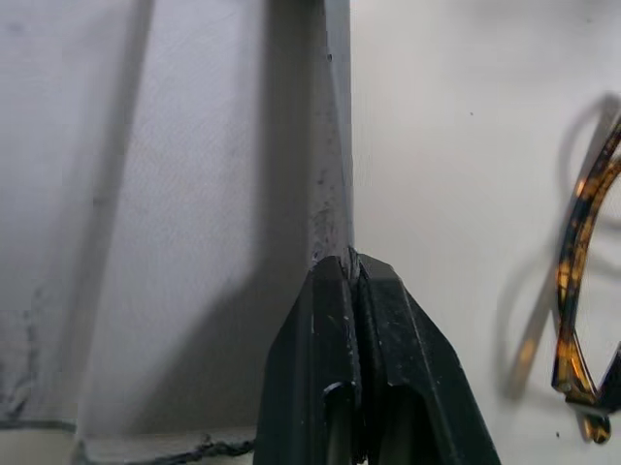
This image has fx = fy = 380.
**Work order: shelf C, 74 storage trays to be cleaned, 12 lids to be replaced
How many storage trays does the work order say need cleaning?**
74 trays

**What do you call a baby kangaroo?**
A joey

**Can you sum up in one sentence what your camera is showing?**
My dark gripper is at the edge of a worn grey tray-like object on a pale surface, with part of a pair of tortoiseshell-patterned glasses on the right.

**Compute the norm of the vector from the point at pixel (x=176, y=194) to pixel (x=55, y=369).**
5.2 cm

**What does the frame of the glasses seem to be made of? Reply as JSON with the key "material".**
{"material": "plastic"}

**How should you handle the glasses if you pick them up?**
Gently, without touching the lenses.

